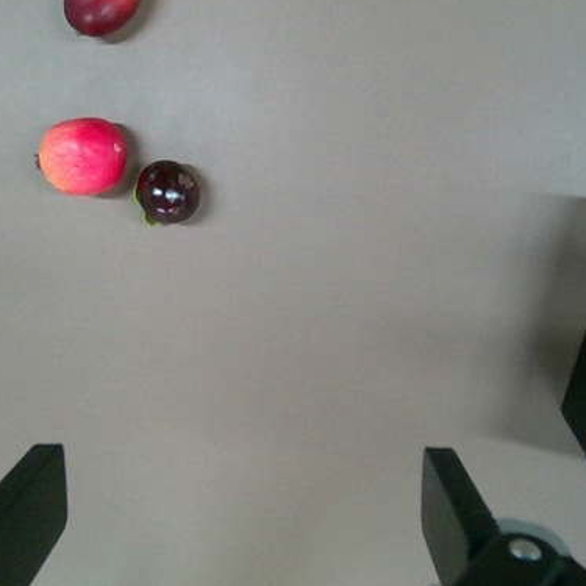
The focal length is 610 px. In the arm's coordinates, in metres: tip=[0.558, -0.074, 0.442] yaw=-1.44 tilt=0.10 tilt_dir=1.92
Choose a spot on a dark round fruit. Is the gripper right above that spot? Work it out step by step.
Dark round fruit: pixel (167, 191)
Spot straight below the gripper: (317, 261)
Gap right in the image ≈ -0.135 m
Gap up in the image ≈ 0.073 m
Image right, in the arm's axes = (cos(yaw), sin(yaw)) = (cos(-1.44), sin(-1.44)) = (0.130, -0.991)
Image up, in the arm's axes = (-sin(yaw), cos(yaw)) = (0.991, 0.130)
Move = gap right × image right + gap up × image up = -0.135 × (0.130, -0.991) + 0.073 × (0.991, 0.130) = (0.055, 0.143) m
Target = tip + move = (0.558, -0.074) + (0.055, 0.143) = (0.613, 0.069) m
Distance to move = √(0.055² + 0.143²) = 0.153 m
Lined up (within 0.02 m)? 0.153 ≥ 0.02, so no
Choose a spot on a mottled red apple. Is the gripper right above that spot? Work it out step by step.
Mottled red apple: pixel (83, 149)
Spot straight below the gripper: (317, 261)
Gap right in the image ≈ -0.206 m
Gap up in the image ≈ 0.114 m
Image right, in the arm's axes = (cos(yaw), sin(yaw)) = (cos(-1.44), sin(-1.44)) = (0.130, -0.991)
Image up, in the arm's axes = (-sin(yaw), cos(yaw)) = (0.991, 0.130)
Move = gap right × image right + gap up × image up = -0.206 × (0.130, -0.991) + 0.114 × (0.991, 0.130) = (0.086, 0.219) m
Target = tip + move = (0.558, -0.074) + (0.086, 0.219) = (0.644, 0.145) m
Distance to move = √(0.086² + 0.219²) = 0.235 m
Lined up (within 0.02 m)? 0.235 ≥ 0.02, so no
